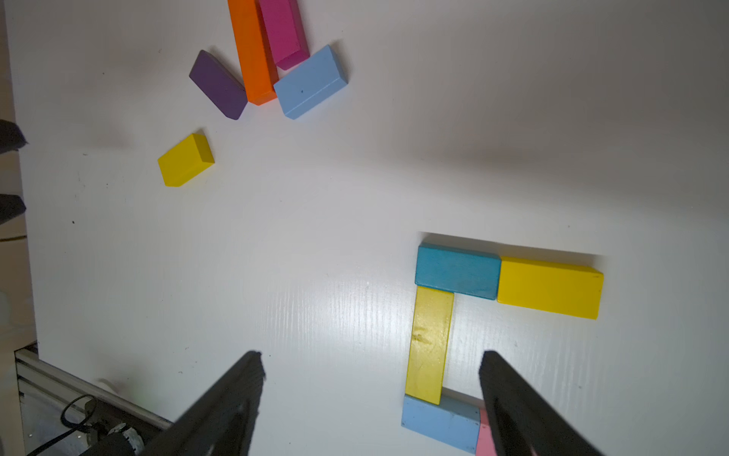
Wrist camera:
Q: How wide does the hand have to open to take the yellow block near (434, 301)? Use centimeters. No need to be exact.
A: 3
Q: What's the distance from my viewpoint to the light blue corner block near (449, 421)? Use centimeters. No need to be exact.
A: 21
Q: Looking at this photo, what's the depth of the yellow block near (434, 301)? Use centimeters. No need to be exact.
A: 20
